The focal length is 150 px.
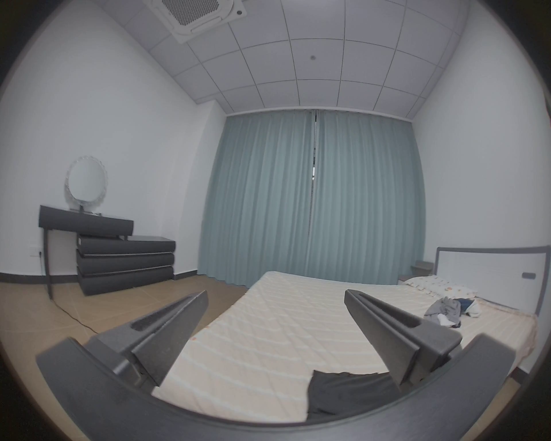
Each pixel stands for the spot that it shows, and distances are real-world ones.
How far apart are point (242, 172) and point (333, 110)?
1.79 m

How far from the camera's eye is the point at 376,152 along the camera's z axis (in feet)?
5.82

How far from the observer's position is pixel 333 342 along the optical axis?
47.7 cm

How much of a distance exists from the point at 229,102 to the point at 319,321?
3.10m

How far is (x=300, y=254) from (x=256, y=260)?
60.2cm

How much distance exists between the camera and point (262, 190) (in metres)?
2.10

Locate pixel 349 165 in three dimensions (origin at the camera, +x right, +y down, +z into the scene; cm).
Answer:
(102.5, -76.1, 185.9)

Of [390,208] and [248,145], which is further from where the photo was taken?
[248,145]

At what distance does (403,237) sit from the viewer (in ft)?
5.25

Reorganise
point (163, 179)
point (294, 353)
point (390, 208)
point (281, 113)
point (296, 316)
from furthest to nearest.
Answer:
point (281, 113)
point (163, 179)
point (390, 208)
point (296, 316)
point (294, 353)

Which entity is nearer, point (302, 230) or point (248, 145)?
point (302, 230)

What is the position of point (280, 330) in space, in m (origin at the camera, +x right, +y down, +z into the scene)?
(0.025, 0.466, 0.549)

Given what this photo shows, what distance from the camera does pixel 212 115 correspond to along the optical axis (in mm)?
2054

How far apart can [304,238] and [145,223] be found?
84.59 inches

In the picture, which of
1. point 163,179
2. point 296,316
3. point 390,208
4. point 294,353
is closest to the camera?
point 294,353

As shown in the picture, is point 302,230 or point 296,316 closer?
point 296,316

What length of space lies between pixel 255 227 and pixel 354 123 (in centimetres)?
220.2

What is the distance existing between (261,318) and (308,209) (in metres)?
1.53

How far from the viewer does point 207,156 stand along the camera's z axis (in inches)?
85.75

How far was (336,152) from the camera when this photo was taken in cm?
191.9

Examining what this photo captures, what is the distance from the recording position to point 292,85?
165.7 centimetres

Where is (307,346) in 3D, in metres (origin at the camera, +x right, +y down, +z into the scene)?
(0.123, 0.473, 0.453)

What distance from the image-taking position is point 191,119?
2066 mm
